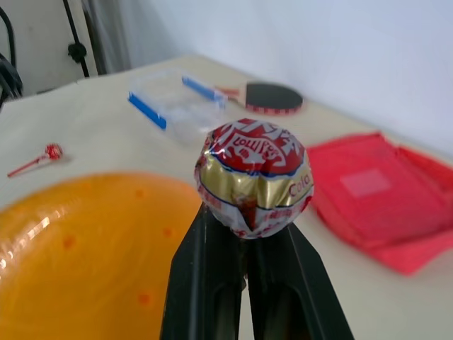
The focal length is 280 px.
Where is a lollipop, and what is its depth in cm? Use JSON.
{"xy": [253, 177], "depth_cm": 6.0}
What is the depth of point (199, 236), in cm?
6.7
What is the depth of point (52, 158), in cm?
46.8
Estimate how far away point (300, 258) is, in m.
0.07
